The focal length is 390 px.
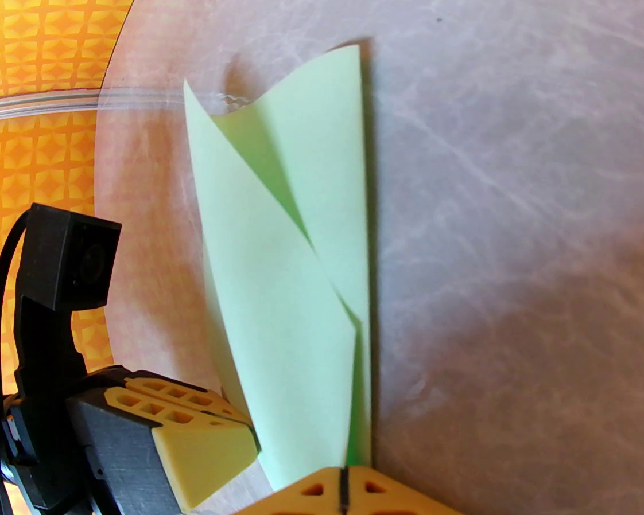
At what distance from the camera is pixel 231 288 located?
12.3 centimetres

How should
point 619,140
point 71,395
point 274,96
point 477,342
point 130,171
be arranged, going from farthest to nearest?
1. point 130,171
2. point 71,395
3. point 274,96
4. point 477,342
5. point 619,140

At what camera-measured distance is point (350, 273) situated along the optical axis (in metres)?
0.085

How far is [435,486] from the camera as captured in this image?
0.232ft

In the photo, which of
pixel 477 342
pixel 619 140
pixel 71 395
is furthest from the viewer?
pixel 71 395

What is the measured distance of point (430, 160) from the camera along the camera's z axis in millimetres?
67

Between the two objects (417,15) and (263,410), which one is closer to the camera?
(417,15)

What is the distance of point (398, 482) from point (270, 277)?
0.211 feet

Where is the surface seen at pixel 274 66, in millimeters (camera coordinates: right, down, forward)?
(-15, -58, 105)

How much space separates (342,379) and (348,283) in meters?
0.024

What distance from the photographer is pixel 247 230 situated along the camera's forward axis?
4.45 inches

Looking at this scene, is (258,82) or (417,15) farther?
(258,82)

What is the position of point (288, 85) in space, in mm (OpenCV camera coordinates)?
(-9, -46, 95)

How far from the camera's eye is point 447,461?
69 millimetres

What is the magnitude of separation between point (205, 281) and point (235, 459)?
73mm

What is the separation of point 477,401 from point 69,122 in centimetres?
79.7

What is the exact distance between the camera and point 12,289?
0.505 meters

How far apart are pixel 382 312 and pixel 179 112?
0.504 feet

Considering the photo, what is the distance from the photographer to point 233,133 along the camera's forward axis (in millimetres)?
120

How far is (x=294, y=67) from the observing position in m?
0.097

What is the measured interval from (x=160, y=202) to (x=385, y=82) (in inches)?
6.81

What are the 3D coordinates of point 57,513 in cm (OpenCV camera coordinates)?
(-10.9, 10.0, 9.6)

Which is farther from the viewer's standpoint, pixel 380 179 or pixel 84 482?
pixel 84 482
